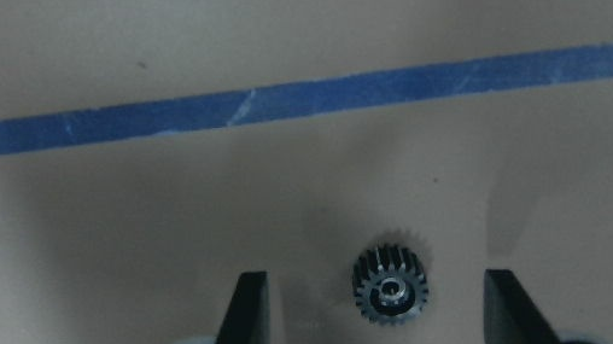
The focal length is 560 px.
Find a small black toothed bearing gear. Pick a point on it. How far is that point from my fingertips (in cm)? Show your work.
Where the fingertips would meet: pixel (374, 298), depth ≈ 16.0 cm
Small black toothed bearing gear: pixel (391, 291), depth ≈ 16.6 cm
Forward = object depth - fingertip depth = 16.6 - 16.0 = 0.6 cm
Right of the fingertips ≈ 0.5 cm
Down from the fingertips ≈ 0.0 cm
Straight-line distance = √(forward² + right² + down²) = √(0.6² + 0.5² + 0.0²) = 0.8 cm
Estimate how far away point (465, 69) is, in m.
0.15
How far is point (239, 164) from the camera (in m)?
0.16
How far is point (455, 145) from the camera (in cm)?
15.9
